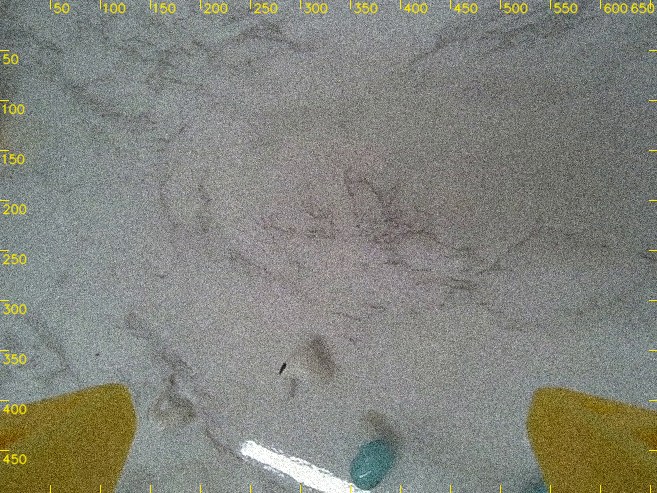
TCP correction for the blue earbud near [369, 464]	1.7 centimeters to the right; 9.0 centimeters down
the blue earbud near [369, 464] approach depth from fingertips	5.0 centimeters
